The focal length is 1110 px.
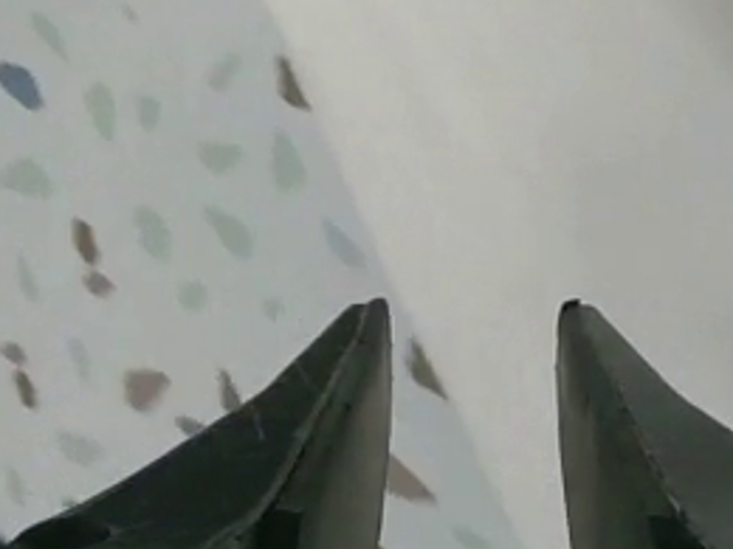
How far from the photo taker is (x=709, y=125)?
0.213 m

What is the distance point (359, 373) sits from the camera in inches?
4.66

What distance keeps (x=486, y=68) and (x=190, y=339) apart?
0.126m

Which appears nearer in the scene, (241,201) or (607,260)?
(607,260)

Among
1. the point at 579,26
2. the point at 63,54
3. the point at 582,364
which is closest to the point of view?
the point at 582,364

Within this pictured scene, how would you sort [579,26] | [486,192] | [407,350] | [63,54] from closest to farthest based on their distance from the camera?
[579,26], [486,192], [407,350], [63,54]

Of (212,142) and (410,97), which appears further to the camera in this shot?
(212,142)

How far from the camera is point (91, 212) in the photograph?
1.040 feet

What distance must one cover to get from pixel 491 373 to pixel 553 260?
0.036 m

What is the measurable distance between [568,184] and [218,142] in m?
0.094

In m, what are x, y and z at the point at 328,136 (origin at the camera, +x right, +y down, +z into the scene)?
(-0.009, -0.033, 0.264)

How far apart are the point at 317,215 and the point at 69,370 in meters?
0.115

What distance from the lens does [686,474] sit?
8.7 centimetres

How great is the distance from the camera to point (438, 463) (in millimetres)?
286

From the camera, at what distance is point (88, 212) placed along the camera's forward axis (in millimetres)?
318

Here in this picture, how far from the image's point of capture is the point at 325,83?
25.7cm

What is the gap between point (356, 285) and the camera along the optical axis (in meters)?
0.277

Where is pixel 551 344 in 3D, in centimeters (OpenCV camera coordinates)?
(4.3, 1.6, 25.4)

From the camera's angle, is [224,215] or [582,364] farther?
[224,215]

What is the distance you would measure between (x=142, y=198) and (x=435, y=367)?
0.093 metres

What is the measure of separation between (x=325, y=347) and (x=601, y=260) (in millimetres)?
124

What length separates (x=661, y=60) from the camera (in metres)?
0.213

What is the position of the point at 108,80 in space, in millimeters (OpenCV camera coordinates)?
(-67, -51, 294)
